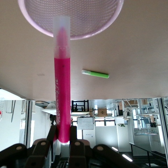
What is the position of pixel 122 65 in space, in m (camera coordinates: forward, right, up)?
(0.498, 0.137, 0.065)

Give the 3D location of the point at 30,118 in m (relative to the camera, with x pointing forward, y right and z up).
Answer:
(1.120, -0.455, -0.291)

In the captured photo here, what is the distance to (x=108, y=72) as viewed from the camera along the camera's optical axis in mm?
561

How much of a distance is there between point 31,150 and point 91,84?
2.020ft

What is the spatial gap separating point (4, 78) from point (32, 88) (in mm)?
200

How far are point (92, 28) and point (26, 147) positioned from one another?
139mm

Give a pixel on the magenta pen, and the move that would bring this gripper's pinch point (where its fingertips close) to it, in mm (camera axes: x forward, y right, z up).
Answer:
(62, 87), offset (-42, 4, 57)

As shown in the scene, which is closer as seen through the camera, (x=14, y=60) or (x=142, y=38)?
(x=142, y=38)

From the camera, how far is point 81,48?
0.37 metres

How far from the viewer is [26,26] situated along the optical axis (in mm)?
269

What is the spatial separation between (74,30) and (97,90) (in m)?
0.73

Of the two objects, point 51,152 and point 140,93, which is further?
point 140,93

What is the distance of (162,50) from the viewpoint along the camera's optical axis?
39.8 cm

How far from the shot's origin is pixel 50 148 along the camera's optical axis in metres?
0.11

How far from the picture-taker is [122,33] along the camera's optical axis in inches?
12.24

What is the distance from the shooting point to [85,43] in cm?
34.3

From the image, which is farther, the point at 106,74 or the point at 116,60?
the point at 106,74

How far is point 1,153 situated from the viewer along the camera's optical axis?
0.326ft
